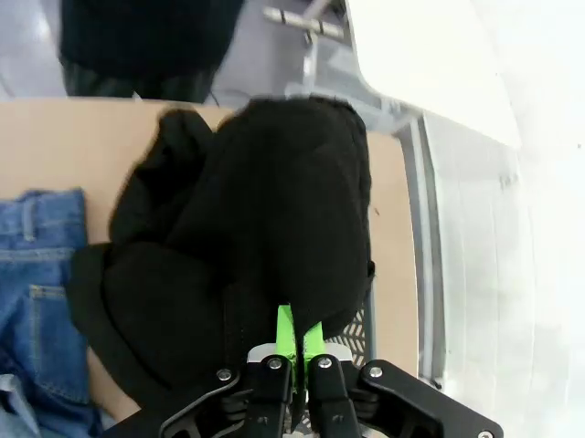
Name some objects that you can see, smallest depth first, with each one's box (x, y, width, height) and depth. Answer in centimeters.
1. blue denim jeans: [0, 190, 101, 248]; 24.8 cm
2. gray plastic basket: [294, 288, 82, 148]; 34.1 cm
3. white table: [302, 0, 219, 148]; 68.7 cm

